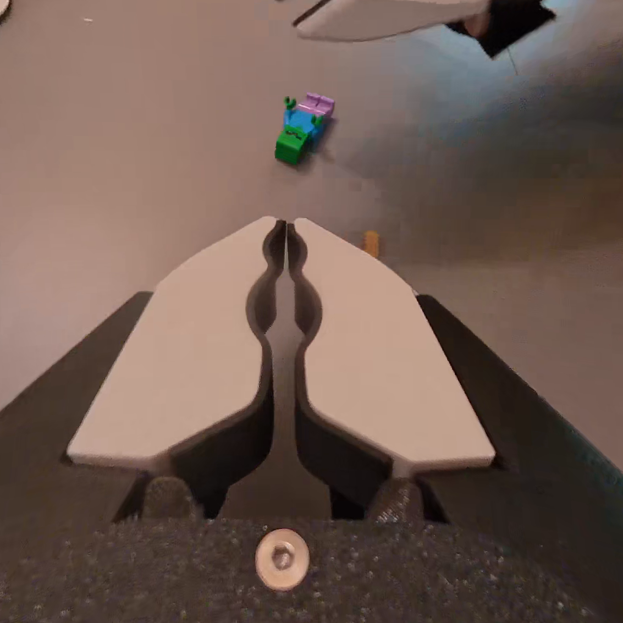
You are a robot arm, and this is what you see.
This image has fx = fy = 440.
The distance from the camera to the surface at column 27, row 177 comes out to 17.8 centimeters.
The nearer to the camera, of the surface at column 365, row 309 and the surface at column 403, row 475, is the surface at column 403, row 475.
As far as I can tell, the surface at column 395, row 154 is 22.1 centimeters from the camera.
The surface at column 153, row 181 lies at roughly 18.9 centimeters from the camera.
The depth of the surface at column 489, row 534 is 6.1 centimeters.
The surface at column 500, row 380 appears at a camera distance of 8.1 centimeters.
